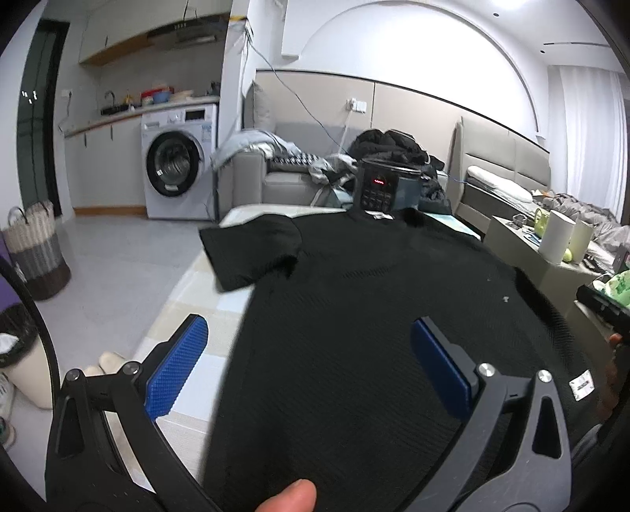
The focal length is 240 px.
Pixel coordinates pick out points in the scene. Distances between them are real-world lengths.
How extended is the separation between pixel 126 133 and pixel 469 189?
12.703 ft

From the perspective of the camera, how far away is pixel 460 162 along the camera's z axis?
90.67 inches

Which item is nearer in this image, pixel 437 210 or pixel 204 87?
pixel 437 210

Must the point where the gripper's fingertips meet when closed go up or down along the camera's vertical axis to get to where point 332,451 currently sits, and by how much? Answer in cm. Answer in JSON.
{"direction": "down", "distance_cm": 17.1}

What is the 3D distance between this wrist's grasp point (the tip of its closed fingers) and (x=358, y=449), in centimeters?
18.1

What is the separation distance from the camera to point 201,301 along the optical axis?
36.0 centimetres

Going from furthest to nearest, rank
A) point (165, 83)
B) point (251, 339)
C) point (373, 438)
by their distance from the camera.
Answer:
point (165, 83)
point (251, 339)
point (373, 438)

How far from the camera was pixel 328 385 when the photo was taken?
0.251 metres

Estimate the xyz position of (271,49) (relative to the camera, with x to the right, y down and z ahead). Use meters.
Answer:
(-0.429, -2.211, 2.017)

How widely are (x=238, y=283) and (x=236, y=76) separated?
2.034m

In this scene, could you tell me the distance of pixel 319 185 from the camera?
1631mm

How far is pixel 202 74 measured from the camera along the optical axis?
1.957 meters

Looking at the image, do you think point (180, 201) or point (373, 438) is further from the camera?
point (180, 201)

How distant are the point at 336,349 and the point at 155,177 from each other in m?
2.356

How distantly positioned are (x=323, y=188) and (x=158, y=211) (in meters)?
1.674

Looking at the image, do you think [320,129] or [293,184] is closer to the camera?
[293,184]

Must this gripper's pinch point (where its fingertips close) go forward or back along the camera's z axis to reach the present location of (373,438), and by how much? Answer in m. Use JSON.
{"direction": "forward", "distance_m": 0.052}

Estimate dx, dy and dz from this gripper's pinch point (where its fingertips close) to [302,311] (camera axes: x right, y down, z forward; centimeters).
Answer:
(-0.9, 6.9, 23.4)

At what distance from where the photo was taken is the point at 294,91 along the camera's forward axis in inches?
86.74

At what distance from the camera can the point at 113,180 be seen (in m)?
2.037

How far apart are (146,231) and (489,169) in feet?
12.712

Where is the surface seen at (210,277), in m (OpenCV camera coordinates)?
(-0.183, 0.060, 0.418)

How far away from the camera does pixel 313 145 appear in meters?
2.350

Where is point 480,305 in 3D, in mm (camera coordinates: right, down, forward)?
(360, 126, 399)

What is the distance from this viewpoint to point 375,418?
206 mm

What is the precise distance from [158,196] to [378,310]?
2364 mm

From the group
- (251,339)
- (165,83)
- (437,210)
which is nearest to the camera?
(251,339)
